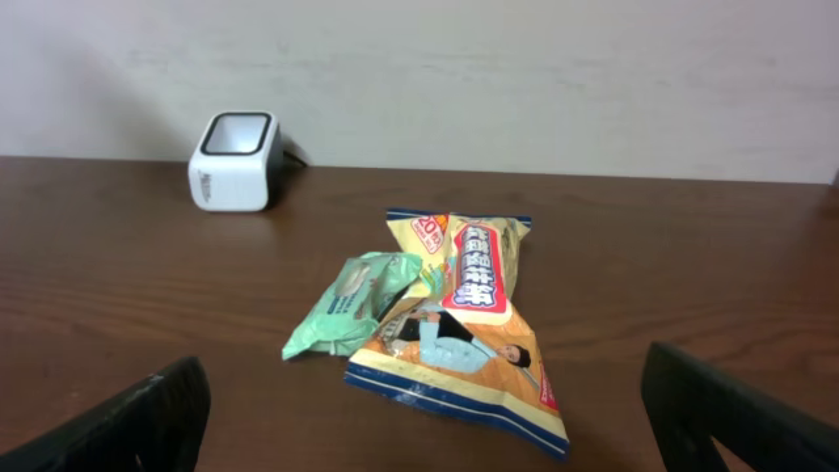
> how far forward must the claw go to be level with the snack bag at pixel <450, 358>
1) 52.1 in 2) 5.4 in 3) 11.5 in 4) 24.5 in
2) 5.4 in
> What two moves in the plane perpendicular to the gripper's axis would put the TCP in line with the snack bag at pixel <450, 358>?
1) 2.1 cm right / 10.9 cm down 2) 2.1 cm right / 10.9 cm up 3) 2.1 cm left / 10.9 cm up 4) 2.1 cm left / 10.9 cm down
1) 2.1 cm right / 10.9 cm down
